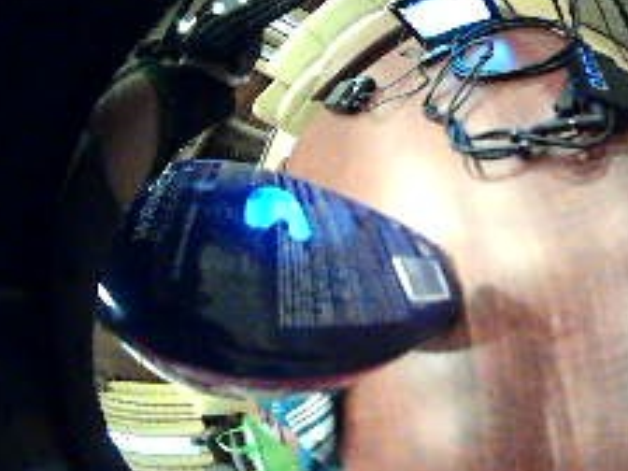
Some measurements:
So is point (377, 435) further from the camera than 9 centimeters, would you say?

Yes

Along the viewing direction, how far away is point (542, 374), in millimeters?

About 56 millimeters.

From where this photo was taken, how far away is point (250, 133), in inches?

141.0 inches from the camera.

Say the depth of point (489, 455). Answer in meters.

0.058 meters from the camera.

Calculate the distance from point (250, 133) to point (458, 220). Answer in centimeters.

roughly 405.1 centimeters

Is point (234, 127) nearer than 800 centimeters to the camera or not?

Yes

